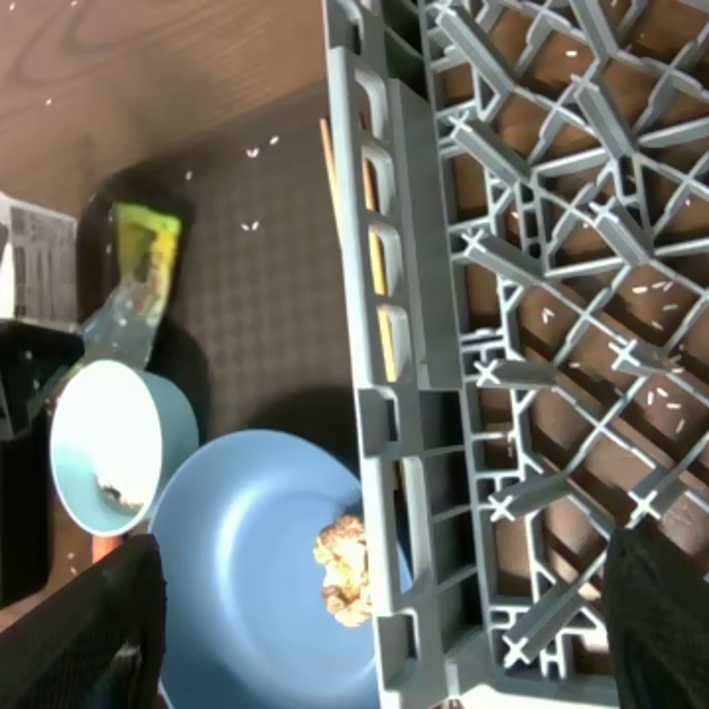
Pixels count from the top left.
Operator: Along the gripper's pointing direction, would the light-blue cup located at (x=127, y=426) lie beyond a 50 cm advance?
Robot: No.
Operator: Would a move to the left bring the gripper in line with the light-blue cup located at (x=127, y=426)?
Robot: Yes.
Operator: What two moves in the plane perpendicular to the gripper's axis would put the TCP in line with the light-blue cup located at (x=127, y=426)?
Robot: 19.5 cm to the left / 17.3 cm down.
